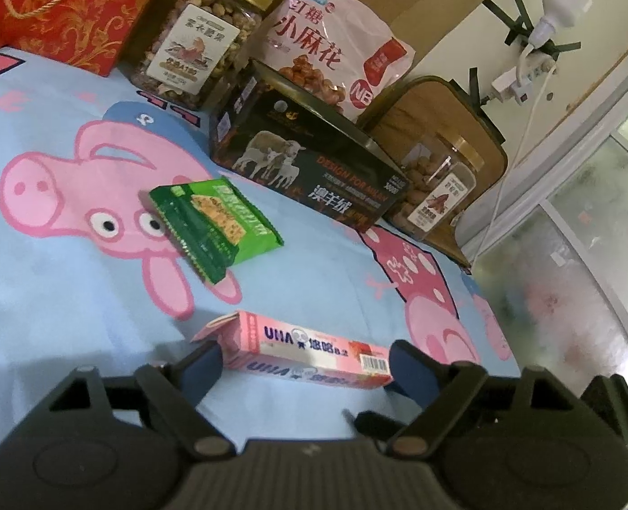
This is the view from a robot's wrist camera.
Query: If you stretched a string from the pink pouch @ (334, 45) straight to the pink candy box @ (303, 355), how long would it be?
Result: approx 36.6 centimeters
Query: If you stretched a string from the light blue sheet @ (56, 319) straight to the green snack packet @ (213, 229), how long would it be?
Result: approx 9.9 centimeters
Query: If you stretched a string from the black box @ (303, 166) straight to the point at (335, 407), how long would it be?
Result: approx 20.6 centimeters
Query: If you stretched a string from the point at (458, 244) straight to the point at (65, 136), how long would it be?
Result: approx 79.1 centimeters
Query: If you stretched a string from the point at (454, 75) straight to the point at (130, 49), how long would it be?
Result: approx 49.8 centimeters
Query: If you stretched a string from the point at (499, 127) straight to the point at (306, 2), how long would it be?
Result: approx 47.9 centimeters
